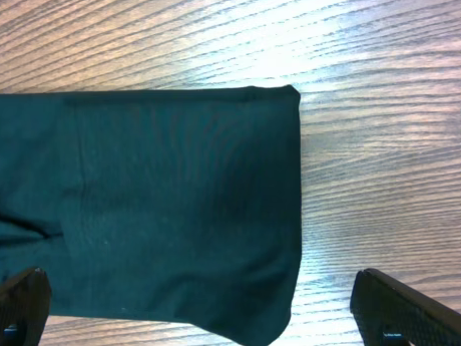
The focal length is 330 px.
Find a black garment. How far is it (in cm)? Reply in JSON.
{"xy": [126, 189], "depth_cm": 26.7}
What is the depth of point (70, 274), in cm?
29.6
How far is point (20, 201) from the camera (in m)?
0.302
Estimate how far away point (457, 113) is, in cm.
21.3
